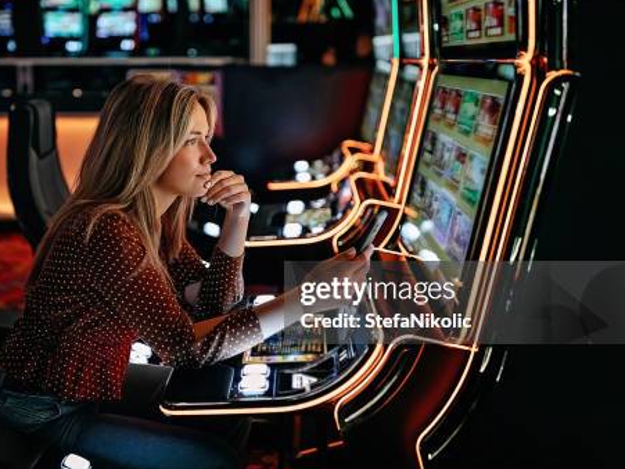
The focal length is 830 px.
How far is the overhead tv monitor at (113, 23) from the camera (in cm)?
766.0
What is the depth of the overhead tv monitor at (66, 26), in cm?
771.9
